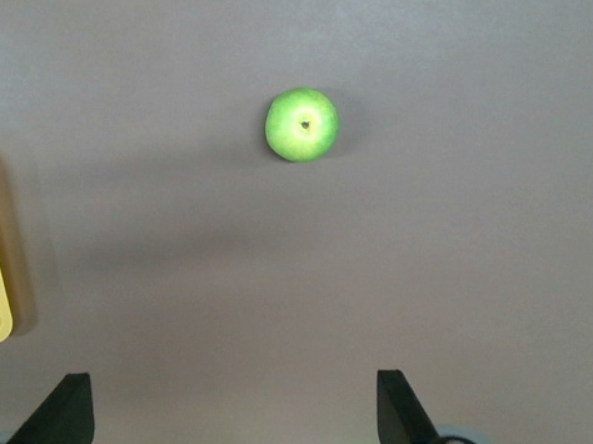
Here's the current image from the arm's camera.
Looking through the wrist camera, the vertical separation between the gripper's forward line and the apple at 300,126 is 10 cm up.
With respect to the gripper tips, the lateral displacement of the apple at 300,126 is 5 cm right.
The distance between the camera and the apple at 300,126 comes out to 50 cm.
